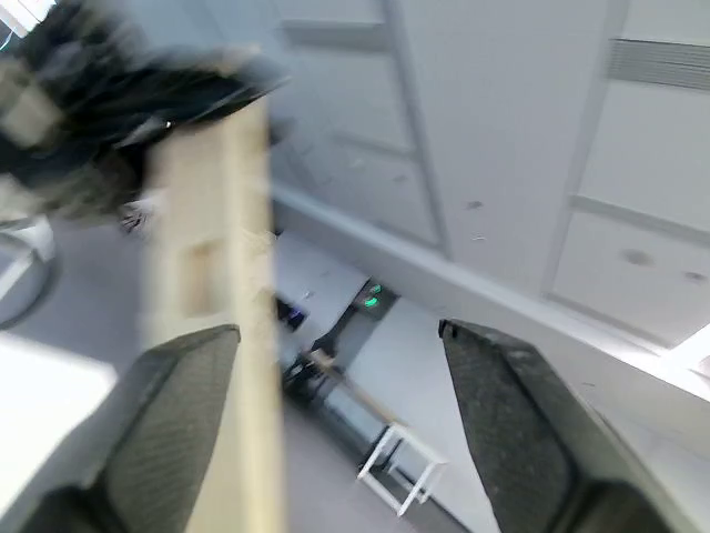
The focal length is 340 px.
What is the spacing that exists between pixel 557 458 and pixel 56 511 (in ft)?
0.25

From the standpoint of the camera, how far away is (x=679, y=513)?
4.6 centimetres

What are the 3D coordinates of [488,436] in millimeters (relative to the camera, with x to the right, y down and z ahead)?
(30, 32, 75)

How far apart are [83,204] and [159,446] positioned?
179 millimetres

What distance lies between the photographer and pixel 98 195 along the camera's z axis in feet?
0.58

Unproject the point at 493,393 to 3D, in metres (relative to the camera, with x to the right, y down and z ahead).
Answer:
(0.030, 0.022, 0.072)

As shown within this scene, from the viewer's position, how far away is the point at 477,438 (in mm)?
80

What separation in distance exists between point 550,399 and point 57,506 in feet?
0.26

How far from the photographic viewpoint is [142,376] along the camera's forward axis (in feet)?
0.21

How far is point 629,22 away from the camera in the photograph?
98.2cm

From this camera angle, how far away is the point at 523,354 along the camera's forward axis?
0.07m

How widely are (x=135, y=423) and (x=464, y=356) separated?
0.07m

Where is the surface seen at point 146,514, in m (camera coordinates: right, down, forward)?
(-0.036, 0.039, 0.058)

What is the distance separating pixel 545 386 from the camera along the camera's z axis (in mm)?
62

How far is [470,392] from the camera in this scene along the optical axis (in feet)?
0.27

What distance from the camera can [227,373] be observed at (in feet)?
0.31
